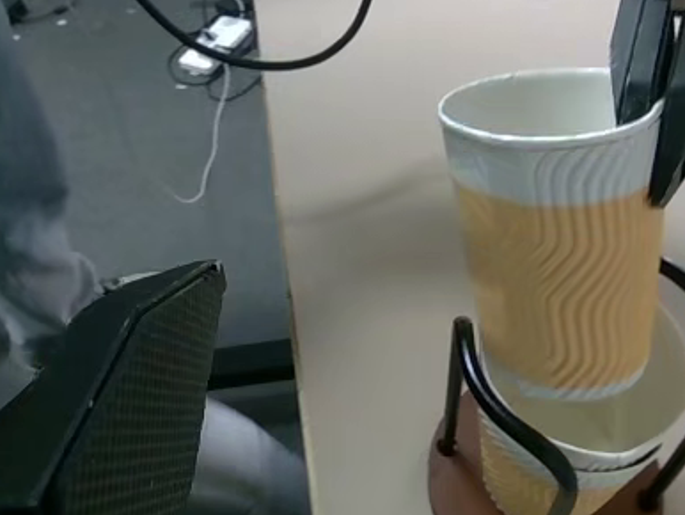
Question: I need the 3D location of the cup in the camera's coordinate frame (x right, y down, z forward). What is it in centimeters?
Answer: (4.4, 0.5, 18.6)

